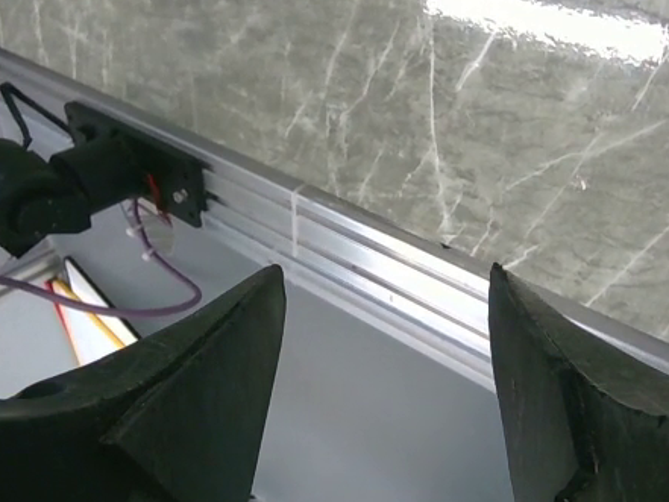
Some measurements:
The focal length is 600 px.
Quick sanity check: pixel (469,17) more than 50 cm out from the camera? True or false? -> false
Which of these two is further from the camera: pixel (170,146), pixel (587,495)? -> pixel (170,146)
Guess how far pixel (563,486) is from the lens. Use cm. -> 7.5 cm
